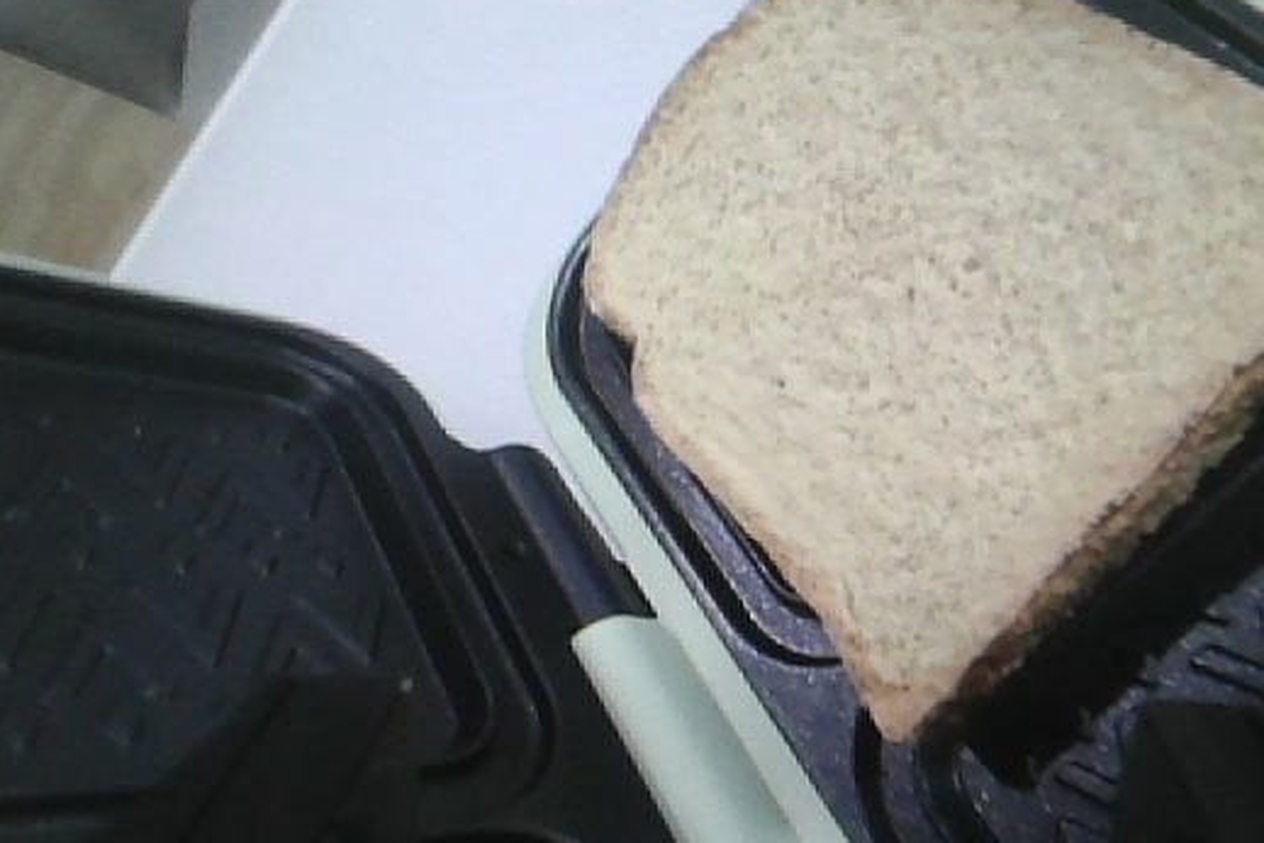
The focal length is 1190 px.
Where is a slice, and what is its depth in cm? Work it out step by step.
Location: (960, 264)
Opposite edges: (720, 498), (1171, 47)
Size in the image = sqrt((1171 - 720)**2 + (498 - 47)**2) = 638 px
Real size ~ 10.1 cm
Distance from the camera = focal length * real size / size in the image = 1190 * 10.1 / 638 = 18.8 cm
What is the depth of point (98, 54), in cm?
113.7
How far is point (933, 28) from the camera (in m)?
0.208
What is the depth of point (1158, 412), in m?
0.168
